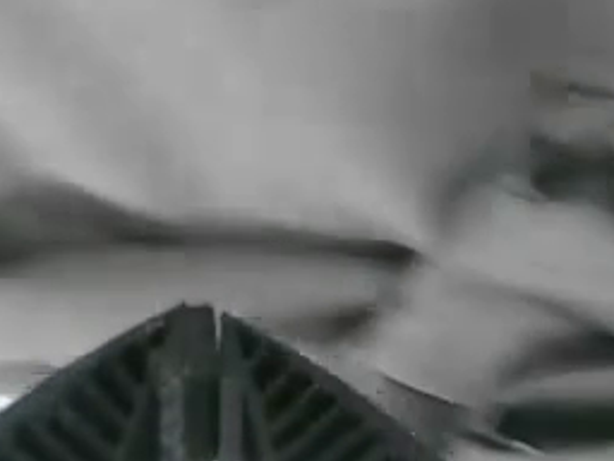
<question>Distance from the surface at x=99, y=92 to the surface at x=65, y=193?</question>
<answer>0.8 inches</answer>
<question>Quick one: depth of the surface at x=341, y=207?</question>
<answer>7.2 inches</answer>
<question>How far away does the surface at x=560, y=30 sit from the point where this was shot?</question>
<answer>6.5 inches</answer>
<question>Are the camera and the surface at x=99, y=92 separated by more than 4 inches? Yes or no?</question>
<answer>yes</answer>
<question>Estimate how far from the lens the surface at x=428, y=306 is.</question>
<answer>7.3 inches</answer>
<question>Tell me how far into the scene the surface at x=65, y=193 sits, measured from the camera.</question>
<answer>7.2 inches</answer>
